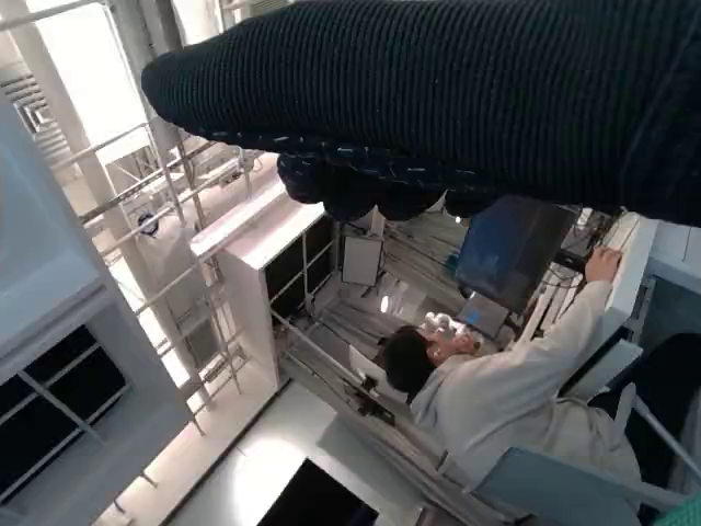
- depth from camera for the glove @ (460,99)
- 6cm.
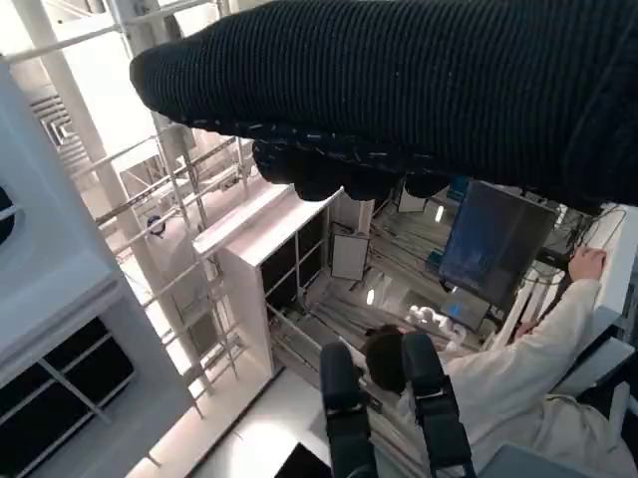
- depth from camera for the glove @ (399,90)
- 7cm.
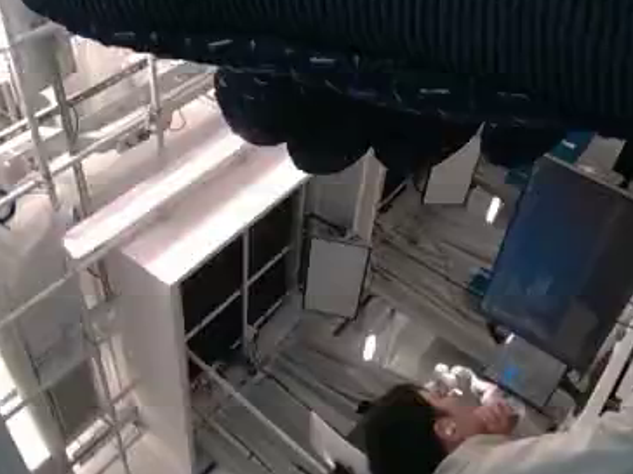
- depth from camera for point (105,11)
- 8cm.
